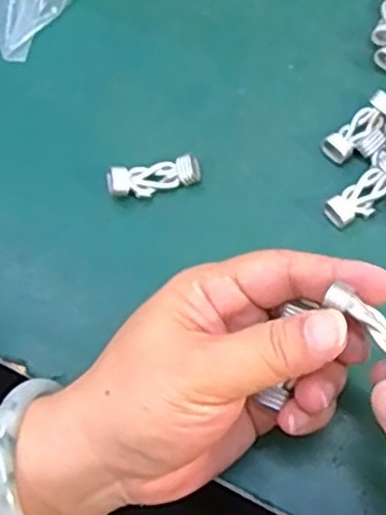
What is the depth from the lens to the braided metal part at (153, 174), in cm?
35.3
